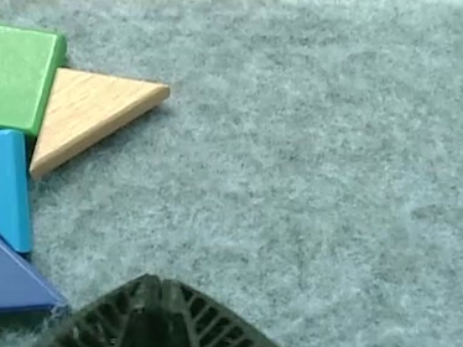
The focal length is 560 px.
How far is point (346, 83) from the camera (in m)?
0.184
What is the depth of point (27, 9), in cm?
18.5
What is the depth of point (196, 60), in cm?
18.3
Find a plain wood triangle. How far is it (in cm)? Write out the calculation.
Position in the image: (89, 104)
Opposite edges: (61, 68), (103, 137)
Span in pixels = √((103 − 61)² + (137 − 68)²) = 81 px
Actual span ≈ 2.5 cm
Distance from the camera = focal length × actual span ÷ span in pixels = 560 × 2.5 ÷ 81 = 17.3 cm
